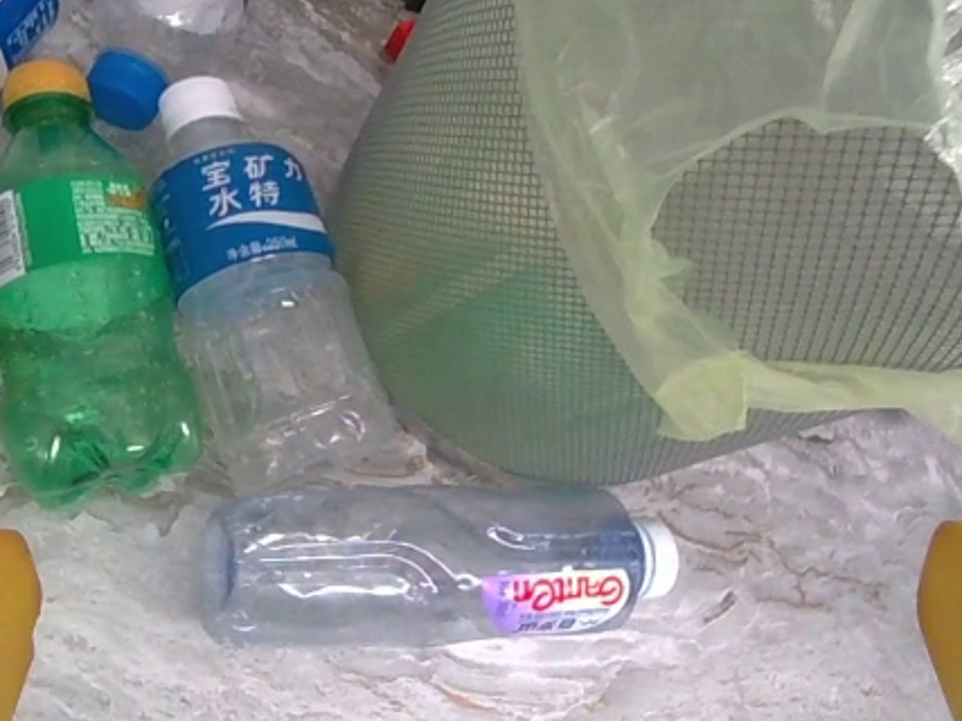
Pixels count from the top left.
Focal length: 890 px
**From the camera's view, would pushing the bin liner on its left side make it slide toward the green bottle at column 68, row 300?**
no

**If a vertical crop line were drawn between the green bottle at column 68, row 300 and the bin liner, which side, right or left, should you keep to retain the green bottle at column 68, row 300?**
left

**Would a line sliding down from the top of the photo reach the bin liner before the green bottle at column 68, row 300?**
yes

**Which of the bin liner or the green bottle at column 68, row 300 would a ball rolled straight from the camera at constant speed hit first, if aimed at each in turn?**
the bin liner

